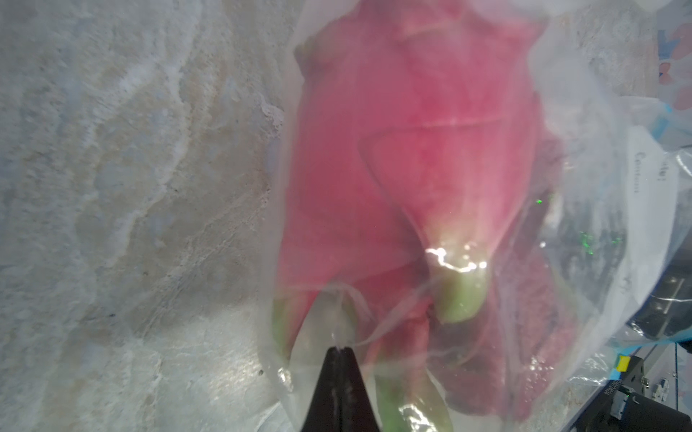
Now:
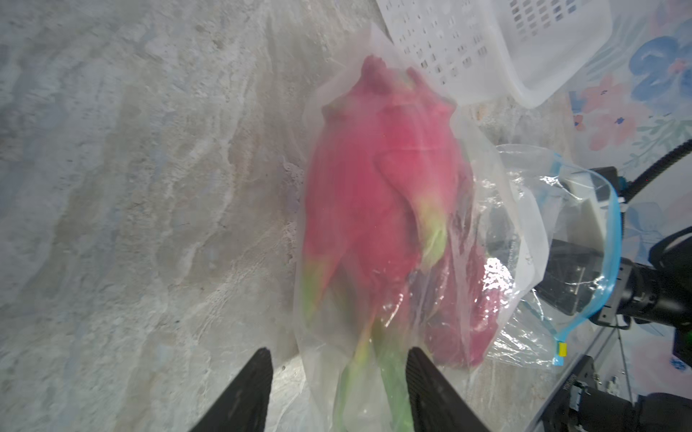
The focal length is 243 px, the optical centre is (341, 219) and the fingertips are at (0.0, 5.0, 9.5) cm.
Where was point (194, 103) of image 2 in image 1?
[123, 8]
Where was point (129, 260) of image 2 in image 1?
[34, 232]
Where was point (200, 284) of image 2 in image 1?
[143, 268]
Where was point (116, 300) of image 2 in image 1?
[19, 286]
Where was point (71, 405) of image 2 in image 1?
out of view
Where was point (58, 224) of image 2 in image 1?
out of view
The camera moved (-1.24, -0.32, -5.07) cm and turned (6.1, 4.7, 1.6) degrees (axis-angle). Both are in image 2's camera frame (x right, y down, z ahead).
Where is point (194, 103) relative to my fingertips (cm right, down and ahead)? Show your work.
Match in image 1: (123, 8)
Lens distortion: small
Without the rotation = (123, 8) rotated by (-6.1, -4.7, -1.6) degrees = (99, 42)
Shift in x = 99 - 194 = -95 px
Pixels from centre = 99 - 341 = -242 px
Depth = (focal length * move right - pixels from centre * move ahead) / shift = (243 * (-1.24) - (-242) * (-5.07)) / (-95) = (-301.32 - 1226.94) / (-95) = -1528.26 / (-95) = 16.1 cm
Right of the camera: about -9.8 cm
Down from the camera: about -7.2 cm
From the fingertips = (right, down, depth) - fingertips = (-9.8, -7.2, 16.1) - (0.0, 5.0, 9.5) = (-9.8, -12.2, 6.6) cm
Between the fingers? no
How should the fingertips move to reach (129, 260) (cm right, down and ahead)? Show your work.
Match in image 1: (34, 232)
Lens distortion: small
Without the rotation = (34, 232) rotated by (-6.1, -4.7, -1.6) degrees = (-28, 271)
Shift in x = -28 - 129 = -157 px
Pixels from centre = -28 - 341 = -369 px
Depth = (focal length * move right - pixels from centre * move ahead) / shift = (243 * (-1.24) - (-369) * (-5.07)) / (-157) = (-301.32 - 1870.83) / (-157) = -2172.15 / (-157) = 13.8 cm
Right of the camera = (x - centre x) * depth / focal length = (129 - 341) * 13.8 / 243 = -12.0 cm
Down from the camera = (y - centre y) * depth / focal length = (260 - 219) * 13.8 / 243 = 2.3 cm
From the fingertips = (right, down, depth) - fingertips = (-12.0, 2.3, 13.8) - (0.0, 5.0, 9.5) = (-12.0, -2.7, 4.3) cm
Between the fingers? no
